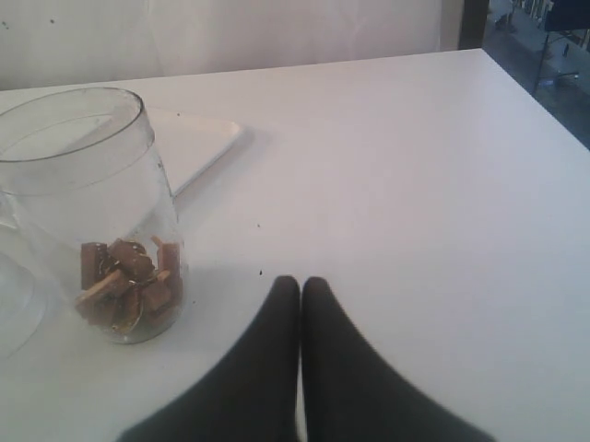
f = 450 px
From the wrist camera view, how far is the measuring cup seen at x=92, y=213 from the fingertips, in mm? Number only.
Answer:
155
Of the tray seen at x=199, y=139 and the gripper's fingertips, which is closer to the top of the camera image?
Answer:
the tray seen at x=199, y=139
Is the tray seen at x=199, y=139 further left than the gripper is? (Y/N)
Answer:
Y
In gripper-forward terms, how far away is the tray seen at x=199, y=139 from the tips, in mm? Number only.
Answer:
426
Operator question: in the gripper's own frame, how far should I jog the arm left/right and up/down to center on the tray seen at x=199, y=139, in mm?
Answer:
left by 107, then down by 43
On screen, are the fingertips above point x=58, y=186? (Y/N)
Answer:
N
